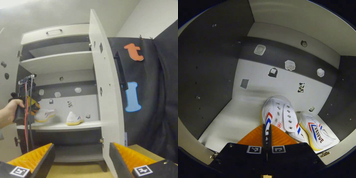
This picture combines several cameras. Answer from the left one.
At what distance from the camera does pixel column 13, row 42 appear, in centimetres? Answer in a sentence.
The range from the camera to pixel column 13, row 42 is 46 cm.
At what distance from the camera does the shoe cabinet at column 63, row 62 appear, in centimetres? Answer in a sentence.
The range from the camera to the shoe cabinet at column 63, row 62 is 68 cm.
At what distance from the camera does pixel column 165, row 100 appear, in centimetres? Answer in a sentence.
The range from the camera to pixel column 165, row 100 is 94 cm.
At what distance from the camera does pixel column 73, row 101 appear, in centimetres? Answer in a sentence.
The range from the camera to pixel column 73, row 101 is 78 cm.
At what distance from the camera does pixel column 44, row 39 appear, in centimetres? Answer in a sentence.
The range from the camera to pixel column 44, row 39 is 59 cm.
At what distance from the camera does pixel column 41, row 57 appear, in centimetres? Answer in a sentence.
The range from the camera to pixel column 41, row 57 is 58 cm.
